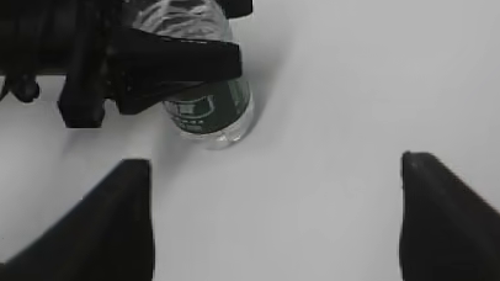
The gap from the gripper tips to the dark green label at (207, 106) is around 0.257m.
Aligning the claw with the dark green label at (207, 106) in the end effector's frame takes 0.039m left and 0.098m down.
